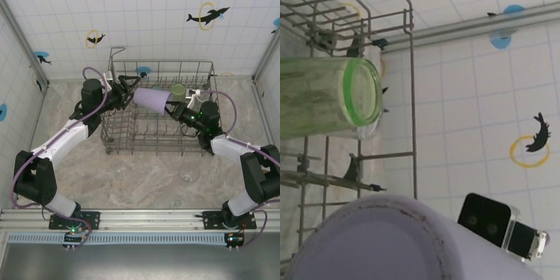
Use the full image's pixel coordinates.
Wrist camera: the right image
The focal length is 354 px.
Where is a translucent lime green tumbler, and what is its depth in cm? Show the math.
Pixel: (292, 96)
Edges: (287, 59), (292, 138)
Size in the image = √((292 − 287)² + (138 − 59)²) = 79 px
Real size ≈ 7.1 cm
Depth = focal length × real size / size in the image = 354 × 7.1 / 79 = 31.8 cm
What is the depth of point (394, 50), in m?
0.864
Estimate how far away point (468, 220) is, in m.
0.282
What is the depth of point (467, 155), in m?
0.768
